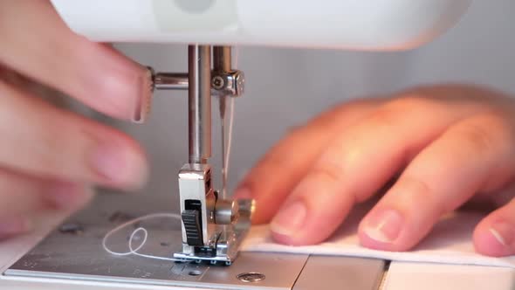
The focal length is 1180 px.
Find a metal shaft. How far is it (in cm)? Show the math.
Position in the image: (199, 103)
Edges: (199, 45), (200, 162)
Size in the image = √((200 − 199)² + (162 − 45)²) = 117 px
Real size ≈ 3.7 cm
Depth = focal length × real size ÷ size in the image = 1180 × 3.7 ÷ 117 = 37.3 cm
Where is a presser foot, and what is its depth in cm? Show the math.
Position in the image: (222, 240)
Edges: (181, 260), (253, 210)
Size in the image = √((253 − 181)² + (260 − 210)²) = 88 px
Real size ≈ 2.9 cm
Depth = focal length × real size ÷ size in the image = 1180 × 2.9 ÷ 88 = 38.9 cm
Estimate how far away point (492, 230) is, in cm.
38.6
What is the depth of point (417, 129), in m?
0.430
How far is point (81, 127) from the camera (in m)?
0.413
